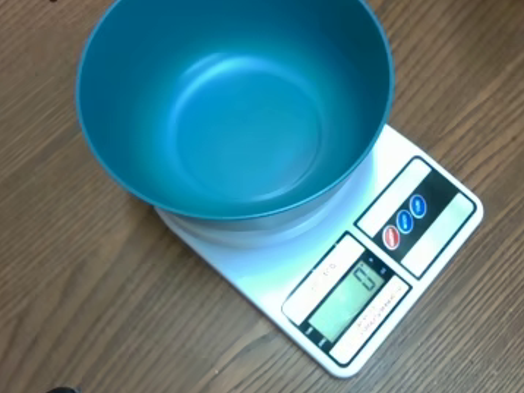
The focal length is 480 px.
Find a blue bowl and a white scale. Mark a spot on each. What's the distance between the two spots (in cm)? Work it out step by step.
Blue bowl: at (236, 84), depth ≈ 31.9 cm
White scale: at (334, 273), depth ≈ 30.1 cm
Difference across the image ≈ 14.1 cm
Depth difference = 31.9 − 30.1 = 1.8 cm
Straight-line distance = √(difference across the image² + depth difference²) = √(14.1² + 1.8²) = 14.2 cm
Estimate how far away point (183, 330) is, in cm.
31.1
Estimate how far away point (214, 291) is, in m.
0.32
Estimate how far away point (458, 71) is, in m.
0.37
